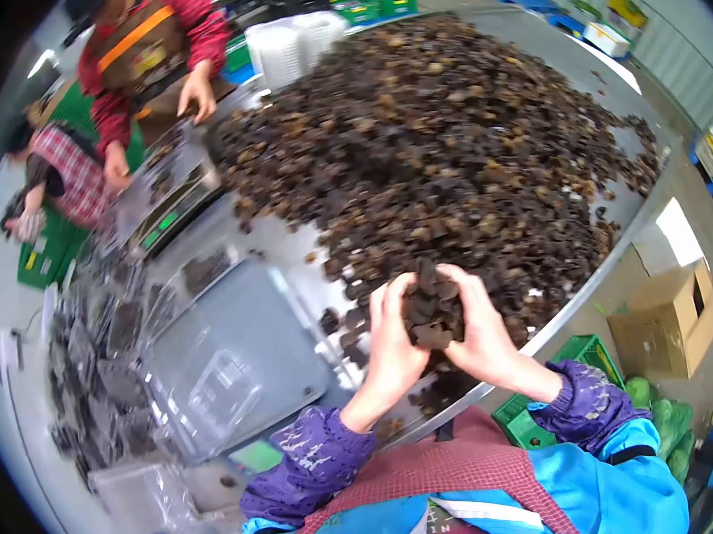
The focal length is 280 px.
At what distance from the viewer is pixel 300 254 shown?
0.555 m

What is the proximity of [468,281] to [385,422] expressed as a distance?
0.311 meters

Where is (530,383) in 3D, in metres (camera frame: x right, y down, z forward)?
(0.181, 0.123, 0.230)

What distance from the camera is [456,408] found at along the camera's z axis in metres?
0.394

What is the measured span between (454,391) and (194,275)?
0.578m

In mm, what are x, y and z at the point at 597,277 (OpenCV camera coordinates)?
(479, 20, 396)

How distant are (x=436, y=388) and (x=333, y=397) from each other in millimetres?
184

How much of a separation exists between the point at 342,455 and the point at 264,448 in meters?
0.230

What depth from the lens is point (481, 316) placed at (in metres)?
0.260

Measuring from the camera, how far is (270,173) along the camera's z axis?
0.576 meters

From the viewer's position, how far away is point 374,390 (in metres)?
0.261

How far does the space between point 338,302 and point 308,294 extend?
0.064 metres

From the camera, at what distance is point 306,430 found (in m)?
0.251

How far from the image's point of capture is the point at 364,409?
0.827ft

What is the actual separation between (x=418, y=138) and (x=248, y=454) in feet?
2.093

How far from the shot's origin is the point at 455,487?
0.594ft

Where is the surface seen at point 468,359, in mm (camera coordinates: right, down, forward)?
(115, 97, 259)

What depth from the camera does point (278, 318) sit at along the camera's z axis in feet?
1.353
